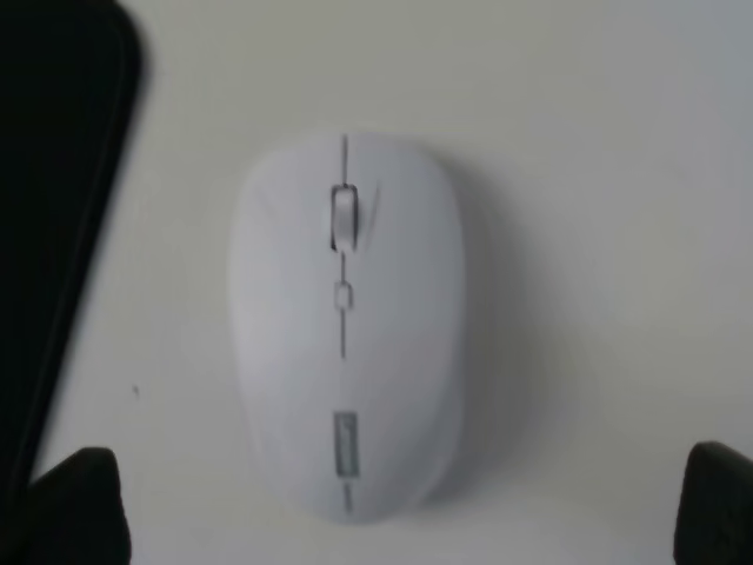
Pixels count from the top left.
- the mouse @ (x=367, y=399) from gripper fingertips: 69 mm
